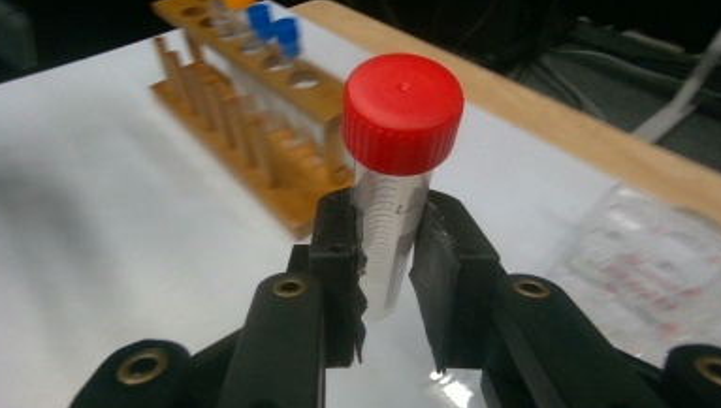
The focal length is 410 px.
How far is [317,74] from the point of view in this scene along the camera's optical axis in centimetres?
26.7

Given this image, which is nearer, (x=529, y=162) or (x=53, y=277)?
(x=53, y=277)

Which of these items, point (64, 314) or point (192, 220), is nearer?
point (64, 314)

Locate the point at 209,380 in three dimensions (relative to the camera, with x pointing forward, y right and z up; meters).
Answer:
(0.061, -0.023, -0.027)

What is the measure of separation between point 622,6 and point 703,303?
6.913ft

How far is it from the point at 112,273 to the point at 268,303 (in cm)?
24.6

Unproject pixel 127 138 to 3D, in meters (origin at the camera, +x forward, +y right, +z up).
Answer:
(0.358, -0.209, 0.059)

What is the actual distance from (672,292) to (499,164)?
0.571ft

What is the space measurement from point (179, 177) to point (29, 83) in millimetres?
251

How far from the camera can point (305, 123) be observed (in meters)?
0.30

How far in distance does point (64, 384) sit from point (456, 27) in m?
1.56

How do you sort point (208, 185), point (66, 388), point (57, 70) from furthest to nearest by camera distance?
1. point (57, 70)
2. point (208, 185)
3. point (66, 388)

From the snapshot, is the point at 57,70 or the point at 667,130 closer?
the point at 57,70

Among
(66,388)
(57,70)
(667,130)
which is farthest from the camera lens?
(667,130)

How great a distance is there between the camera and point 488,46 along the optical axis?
4.987 ft

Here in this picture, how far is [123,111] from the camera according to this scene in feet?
1.26

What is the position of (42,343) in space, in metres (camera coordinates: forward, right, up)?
(0.227, -0.183, -0.080)

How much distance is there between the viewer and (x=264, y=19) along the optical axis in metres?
0.25

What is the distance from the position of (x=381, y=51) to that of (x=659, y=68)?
1.66m

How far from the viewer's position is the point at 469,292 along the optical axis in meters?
0.07

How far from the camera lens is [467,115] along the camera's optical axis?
1.253 ft

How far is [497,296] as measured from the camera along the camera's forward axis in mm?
71

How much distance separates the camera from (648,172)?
362 mm
